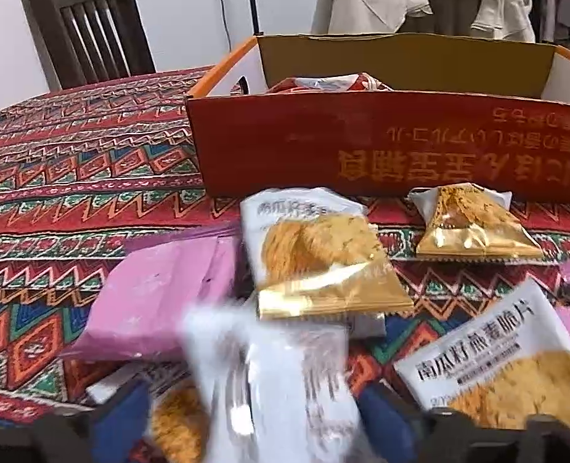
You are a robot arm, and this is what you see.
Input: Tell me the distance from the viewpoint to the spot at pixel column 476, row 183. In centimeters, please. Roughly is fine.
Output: 27 cm.
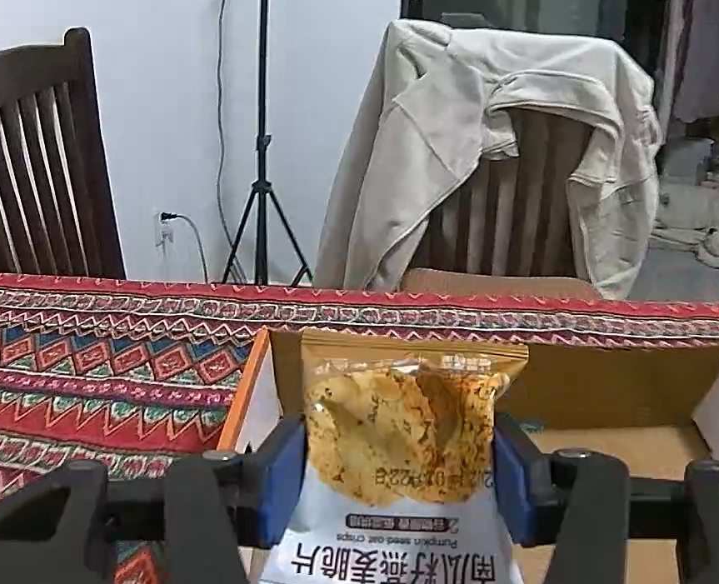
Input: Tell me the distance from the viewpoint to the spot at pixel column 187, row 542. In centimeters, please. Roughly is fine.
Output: 7 cm.
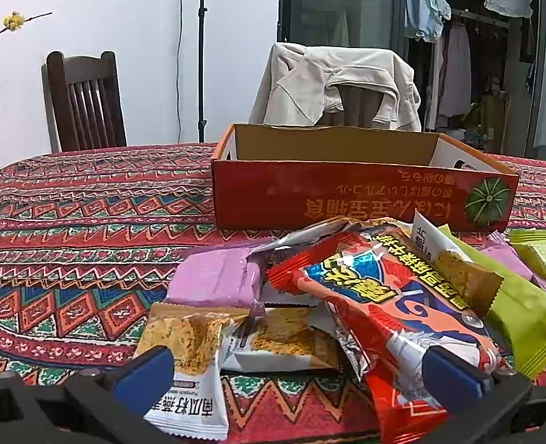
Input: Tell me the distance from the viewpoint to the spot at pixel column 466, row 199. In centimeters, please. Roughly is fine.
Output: 37 cm.
